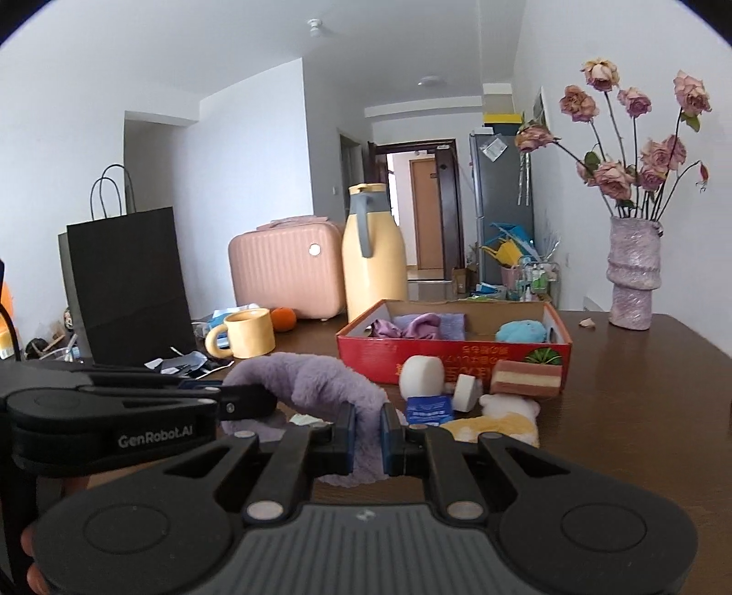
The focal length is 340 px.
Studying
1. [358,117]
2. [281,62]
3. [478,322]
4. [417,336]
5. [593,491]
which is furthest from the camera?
[358,117]

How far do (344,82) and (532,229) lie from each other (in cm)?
268.8

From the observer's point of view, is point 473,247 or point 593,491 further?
point 473,247

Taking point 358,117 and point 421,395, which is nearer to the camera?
point 421,395

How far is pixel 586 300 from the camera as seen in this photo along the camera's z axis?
1438 millimetres

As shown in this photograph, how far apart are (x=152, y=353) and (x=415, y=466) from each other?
68.4cm

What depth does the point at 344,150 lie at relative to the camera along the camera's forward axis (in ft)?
12.256

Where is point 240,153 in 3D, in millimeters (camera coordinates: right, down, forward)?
(-1281, -1785, 2972)

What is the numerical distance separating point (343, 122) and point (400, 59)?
1.095 meters

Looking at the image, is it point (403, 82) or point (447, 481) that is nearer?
point (447, 481)

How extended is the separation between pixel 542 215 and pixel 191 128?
3.773m

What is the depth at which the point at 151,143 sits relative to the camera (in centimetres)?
324.4

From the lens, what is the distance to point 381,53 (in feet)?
8.325

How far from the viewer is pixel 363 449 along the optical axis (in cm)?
13.8

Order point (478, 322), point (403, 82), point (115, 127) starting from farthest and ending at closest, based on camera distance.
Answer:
point (403, 82) > point (115, 127) > point (478, 322)

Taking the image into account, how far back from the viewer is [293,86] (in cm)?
260.4

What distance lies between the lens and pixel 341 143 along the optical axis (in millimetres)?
3625

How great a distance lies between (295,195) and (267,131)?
76.1cm

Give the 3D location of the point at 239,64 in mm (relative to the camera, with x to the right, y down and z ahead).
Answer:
(-1227, -2542, 2364)

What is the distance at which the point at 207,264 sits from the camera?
351.3cm

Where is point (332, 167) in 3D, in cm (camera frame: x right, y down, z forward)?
(-36.7, -172.0, 333.0)

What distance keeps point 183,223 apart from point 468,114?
159.50 inches

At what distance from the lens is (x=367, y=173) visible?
4.282m
